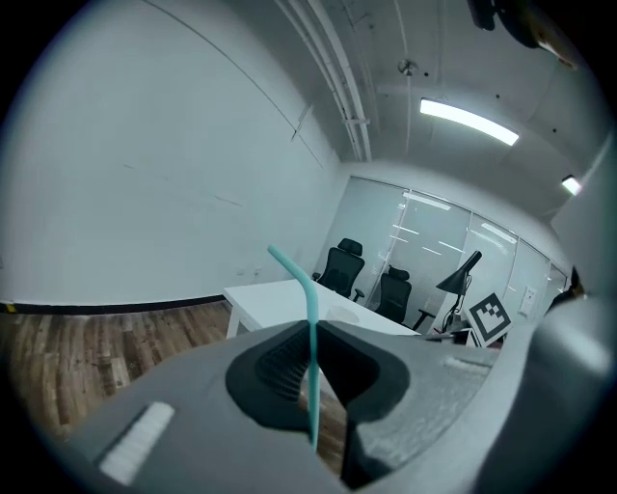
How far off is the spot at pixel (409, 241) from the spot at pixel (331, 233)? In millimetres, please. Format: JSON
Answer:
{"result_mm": 1232}
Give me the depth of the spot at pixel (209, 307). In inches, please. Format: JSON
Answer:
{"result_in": 47.7}
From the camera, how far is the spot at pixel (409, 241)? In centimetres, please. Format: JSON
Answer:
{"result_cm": 186.8}
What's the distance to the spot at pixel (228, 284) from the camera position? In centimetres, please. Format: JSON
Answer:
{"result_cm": 139.9}
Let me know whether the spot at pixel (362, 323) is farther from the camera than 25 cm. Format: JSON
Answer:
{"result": true}
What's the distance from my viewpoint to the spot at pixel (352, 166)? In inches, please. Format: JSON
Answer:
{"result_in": 91.8}
